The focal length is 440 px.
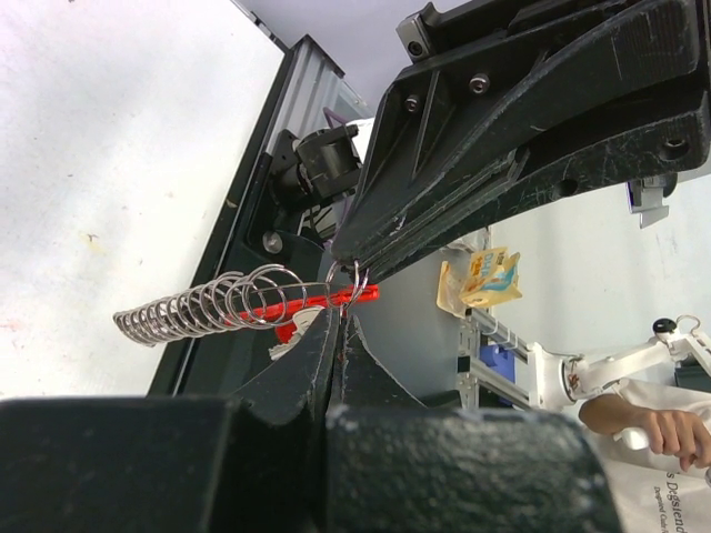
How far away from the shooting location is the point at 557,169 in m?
0.146

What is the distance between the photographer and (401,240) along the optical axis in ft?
0.491

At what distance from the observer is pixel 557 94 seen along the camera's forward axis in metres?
0.128

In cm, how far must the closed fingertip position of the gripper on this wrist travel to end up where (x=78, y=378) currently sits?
33.3

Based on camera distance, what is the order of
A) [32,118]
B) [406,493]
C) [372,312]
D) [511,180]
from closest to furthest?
[406,493] < [511,180] < [32,118] < [372,312]

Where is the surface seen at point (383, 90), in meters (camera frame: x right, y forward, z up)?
(0.055, 0.787, 0.327)

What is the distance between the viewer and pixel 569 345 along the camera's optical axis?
2.314 meters

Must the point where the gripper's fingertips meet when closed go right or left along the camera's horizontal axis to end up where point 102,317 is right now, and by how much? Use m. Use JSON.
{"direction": "left", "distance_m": 0.226}

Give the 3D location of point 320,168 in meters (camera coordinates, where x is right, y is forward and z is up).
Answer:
(-0.037, 0.493, 0.116)

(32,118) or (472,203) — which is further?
(32,118)

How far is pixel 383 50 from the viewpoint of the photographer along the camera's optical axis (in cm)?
71.9

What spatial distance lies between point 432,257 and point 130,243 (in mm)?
565

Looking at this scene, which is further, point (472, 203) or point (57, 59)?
point (57, 59)

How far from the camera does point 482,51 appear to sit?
14.7 cm

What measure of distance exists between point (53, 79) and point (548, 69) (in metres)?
0.469

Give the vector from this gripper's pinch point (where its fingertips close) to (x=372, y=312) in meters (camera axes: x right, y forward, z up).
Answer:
(0.036, 0.536, -0.047)

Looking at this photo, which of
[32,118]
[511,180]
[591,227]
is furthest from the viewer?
[591,227]

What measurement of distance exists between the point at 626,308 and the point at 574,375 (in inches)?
61.49

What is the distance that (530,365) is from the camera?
1016mm

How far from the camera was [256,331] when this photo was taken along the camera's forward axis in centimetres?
51.9

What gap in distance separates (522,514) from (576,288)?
2.733m

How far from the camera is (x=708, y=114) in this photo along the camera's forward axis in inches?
5.09

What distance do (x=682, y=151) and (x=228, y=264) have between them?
45.6cm

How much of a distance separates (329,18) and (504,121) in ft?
2.178

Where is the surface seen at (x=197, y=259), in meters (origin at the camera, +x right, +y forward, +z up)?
(-0.174, 0.486, 0.014)

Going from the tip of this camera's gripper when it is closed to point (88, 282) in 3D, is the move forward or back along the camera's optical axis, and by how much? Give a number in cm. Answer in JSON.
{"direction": "forward", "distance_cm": 24.9}

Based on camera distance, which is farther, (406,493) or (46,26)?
(46,26)
